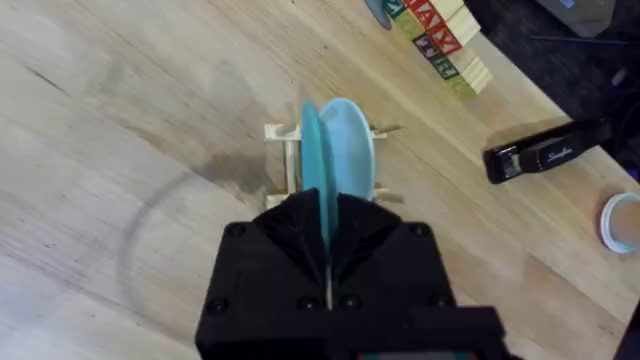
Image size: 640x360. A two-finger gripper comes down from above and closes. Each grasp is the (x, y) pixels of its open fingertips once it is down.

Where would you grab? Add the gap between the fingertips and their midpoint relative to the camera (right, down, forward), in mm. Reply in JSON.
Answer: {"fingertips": [[545, 176], [568, 118]], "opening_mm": 78, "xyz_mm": [273, -32, 429]}

